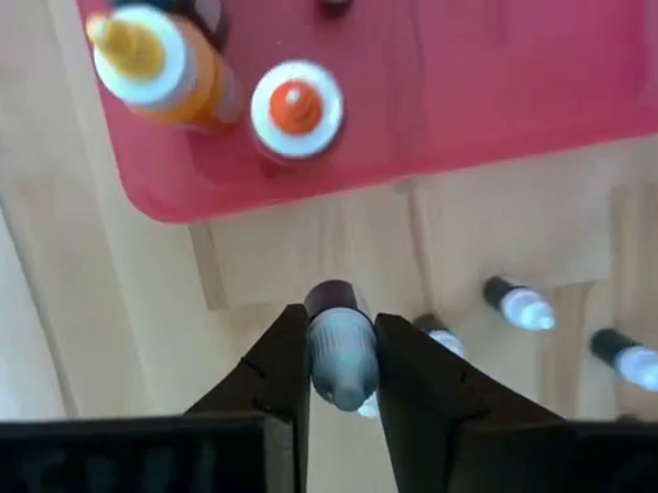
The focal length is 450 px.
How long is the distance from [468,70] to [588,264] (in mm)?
122

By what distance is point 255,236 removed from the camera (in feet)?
0.76

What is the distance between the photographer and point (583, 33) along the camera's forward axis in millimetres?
221

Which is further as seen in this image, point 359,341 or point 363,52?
point 363,52

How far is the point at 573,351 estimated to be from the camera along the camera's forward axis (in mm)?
253

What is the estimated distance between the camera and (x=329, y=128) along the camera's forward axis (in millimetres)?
127

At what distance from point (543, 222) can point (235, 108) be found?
167 mm

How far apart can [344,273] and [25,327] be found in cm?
18.1

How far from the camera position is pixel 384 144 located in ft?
0.74

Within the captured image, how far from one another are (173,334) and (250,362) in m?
0.18

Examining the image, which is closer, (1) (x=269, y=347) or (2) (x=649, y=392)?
(1) (x=269, y=347)

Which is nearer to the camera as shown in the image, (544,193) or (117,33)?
(117,33)

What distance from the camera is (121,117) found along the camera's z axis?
0.22m

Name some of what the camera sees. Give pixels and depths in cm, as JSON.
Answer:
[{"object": "small pale-capped food coloring bottle", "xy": [337, 348], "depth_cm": 8.1}]

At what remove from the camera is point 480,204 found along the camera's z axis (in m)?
0.23

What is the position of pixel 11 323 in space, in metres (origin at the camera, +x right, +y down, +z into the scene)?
(-0.177, 0.043, 0.237)

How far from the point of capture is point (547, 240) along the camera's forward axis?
24.0 centimetres

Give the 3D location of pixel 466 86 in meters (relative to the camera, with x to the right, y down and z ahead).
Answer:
(0.068, -0.079, 0.224)
